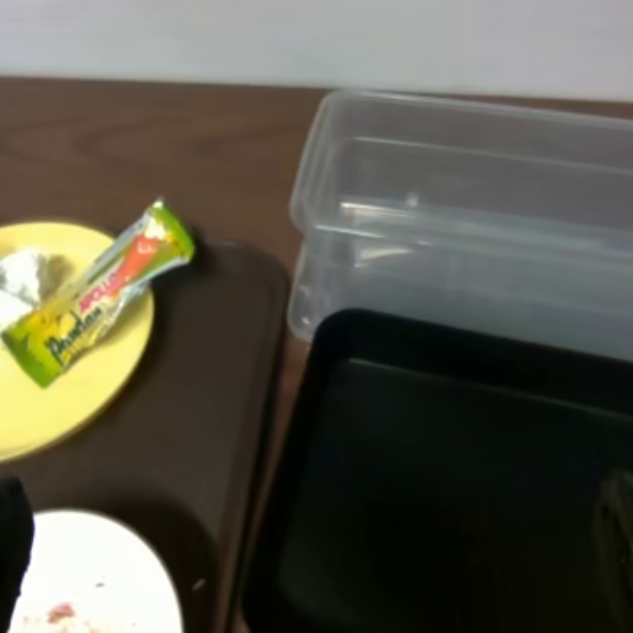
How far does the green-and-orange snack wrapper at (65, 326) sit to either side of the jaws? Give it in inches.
Left 5.9 inches.

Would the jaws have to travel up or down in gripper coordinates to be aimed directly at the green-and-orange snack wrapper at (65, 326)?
Down.

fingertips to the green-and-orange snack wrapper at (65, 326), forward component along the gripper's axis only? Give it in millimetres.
~251 millimetres.

